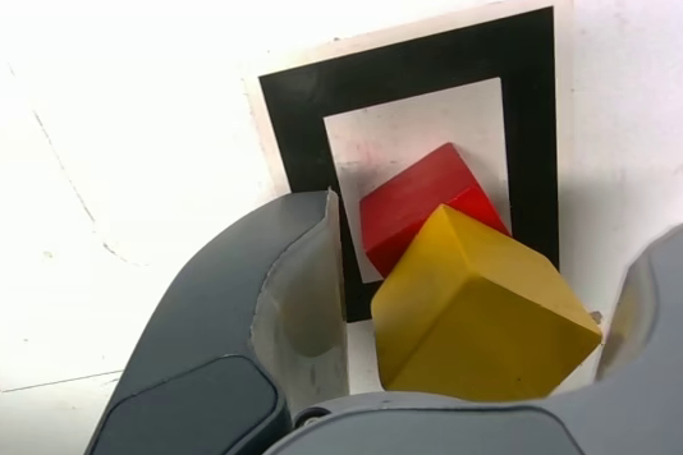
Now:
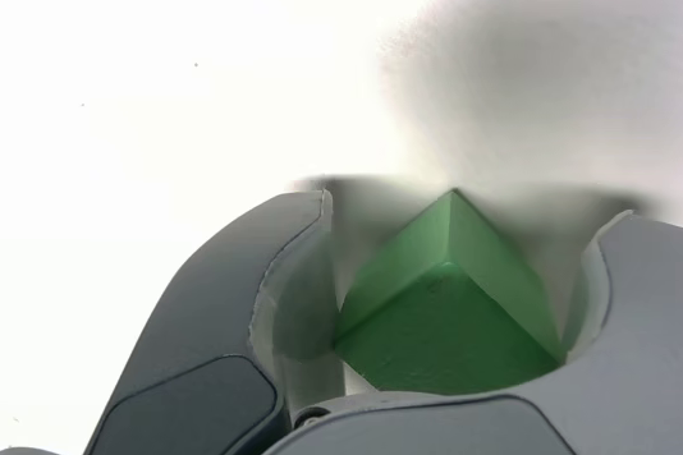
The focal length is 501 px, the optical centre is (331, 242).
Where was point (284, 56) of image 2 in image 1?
out of view
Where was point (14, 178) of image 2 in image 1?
out of view
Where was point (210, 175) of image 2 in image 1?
out of view
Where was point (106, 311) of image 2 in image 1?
out of view
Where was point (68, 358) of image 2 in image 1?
out of view
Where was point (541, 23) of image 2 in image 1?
out of view
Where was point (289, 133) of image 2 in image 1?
out of view
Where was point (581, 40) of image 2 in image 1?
out of view
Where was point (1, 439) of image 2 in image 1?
out of view
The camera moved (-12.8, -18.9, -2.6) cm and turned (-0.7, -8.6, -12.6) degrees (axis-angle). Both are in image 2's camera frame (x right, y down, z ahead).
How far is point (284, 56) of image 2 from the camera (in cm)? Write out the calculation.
In image 1: out of view, so can't triangulate
Depth by eye ≈ 14.0 cm
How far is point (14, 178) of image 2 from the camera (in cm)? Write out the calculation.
In image 1: out of view, so can't triangulate
Depth by eye ≈ 18.2 cm
